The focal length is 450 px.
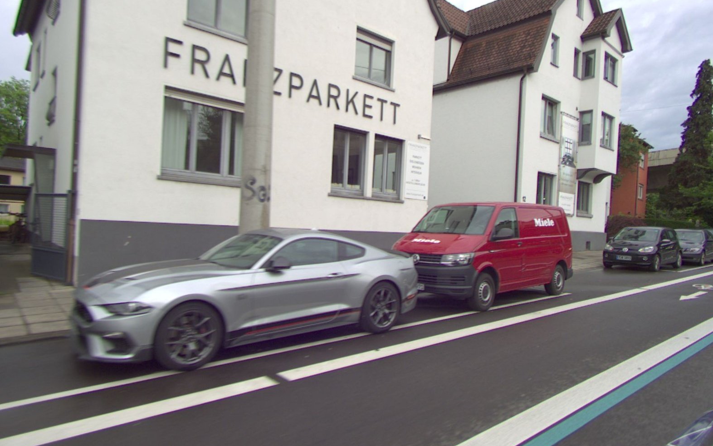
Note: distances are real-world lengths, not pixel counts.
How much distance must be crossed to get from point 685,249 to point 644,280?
6903 millimetres

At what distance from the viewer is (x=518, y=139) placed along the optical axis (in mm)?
19076

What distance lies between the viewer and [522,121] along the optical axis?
18949 millimetres

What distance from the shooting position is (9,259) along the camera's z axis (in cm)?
1029

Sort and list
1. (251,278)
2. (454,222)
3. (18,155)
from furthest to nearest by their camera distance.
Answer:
(18,155) > (454,222) > (251,278)

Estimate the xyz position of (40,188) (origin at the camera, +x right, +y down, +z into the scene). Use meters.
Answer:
(-7.59, -0.80, 10.25)

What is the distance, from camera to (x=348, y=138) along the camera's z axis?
12618mm

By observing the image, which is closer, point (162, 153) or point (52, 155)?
point (162, 153)

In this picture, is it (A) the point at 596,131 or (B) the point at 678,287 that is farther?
(A) the point at 596,131

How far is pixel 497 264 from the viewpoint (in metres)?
8.21

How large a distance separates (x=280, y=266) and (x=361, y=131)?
844cm

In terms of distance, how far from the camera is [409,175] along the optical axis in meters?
14.1

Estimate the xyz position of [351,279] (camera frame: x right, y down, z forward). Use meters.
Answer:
(-0.08, 0.71, 5.85)

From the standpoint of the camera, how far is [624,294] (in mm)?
10303

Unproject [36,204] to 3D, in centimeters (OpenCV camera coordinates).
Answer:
(-648, -36, 861)

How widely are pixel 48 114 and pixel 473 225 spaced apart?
10903 millimetres

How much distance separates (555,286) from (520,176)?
11.2 metres

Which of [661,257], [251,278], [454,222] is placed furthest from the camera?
[661,257]

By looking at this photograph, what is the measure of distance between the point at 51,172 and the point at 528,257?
1100cm

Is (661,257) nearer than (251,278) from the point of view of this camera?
No

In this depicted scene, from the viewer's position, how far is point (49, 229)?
8.39m

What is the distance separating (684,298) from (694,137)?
135 ft

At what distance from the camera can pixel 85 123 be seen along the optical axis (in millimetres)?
8020
